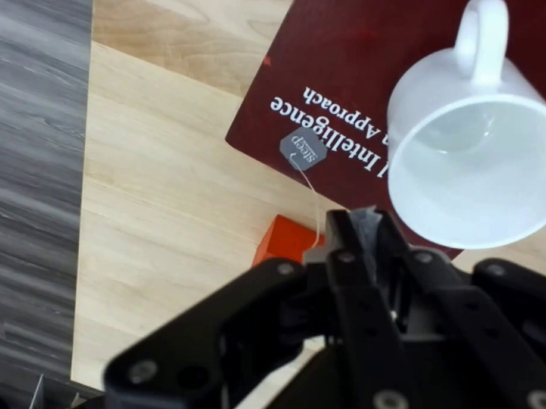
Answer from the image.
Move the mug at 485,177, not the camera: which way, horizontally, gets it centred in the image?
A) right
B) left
B) left
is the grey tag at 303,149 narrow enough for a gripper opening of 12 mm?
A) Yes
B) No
B) No
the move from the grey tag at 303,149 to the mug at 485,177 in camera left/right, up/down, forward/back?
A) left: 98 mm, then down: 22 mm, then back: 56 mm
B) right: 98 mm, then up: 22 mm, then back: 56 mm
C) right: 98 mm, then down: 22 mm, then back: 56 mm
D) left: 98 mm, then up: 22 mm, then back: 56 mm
C) right: 98 mm, then down: 22 mm, then back: 56 mm
